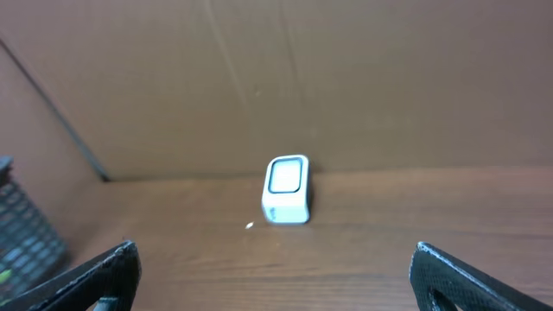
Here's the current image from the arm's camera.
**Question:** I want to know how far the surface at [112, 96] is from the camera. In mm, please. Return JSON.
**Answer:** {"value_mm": 767}

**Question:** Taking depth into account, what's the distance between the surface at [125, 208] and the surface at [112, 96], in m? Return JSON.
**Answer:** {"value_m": 0.326}

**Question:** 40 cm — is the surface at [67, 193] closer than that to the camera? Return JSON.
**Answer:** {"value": false}

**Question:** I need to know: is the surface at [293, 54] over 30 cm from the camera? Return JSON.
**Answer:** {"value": true}

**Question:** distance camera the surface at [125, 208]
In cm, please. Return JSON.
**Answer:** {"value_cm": 82.5}

